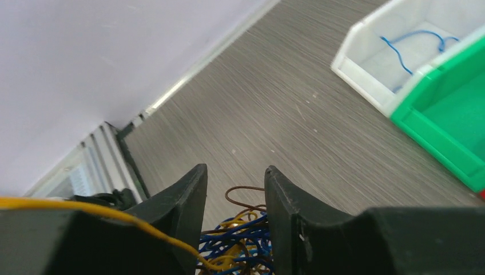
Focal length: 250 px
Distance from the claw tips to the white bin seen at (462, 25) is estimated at 0.412 metres.
